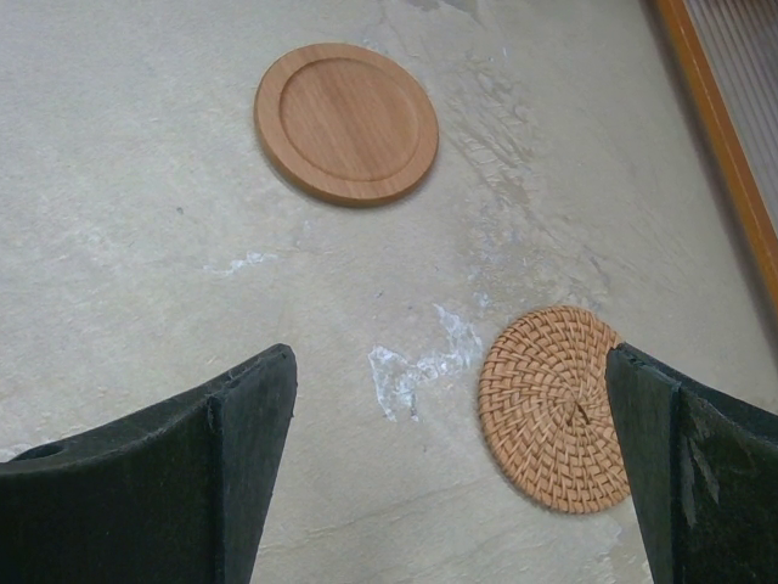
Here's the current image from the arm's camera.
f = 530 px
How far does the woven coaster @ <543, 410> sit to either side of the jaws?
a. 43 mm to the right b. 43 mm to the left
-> a
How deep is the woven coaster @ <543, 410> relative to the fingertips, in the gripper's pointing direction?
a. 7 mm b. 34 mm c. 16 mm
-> b
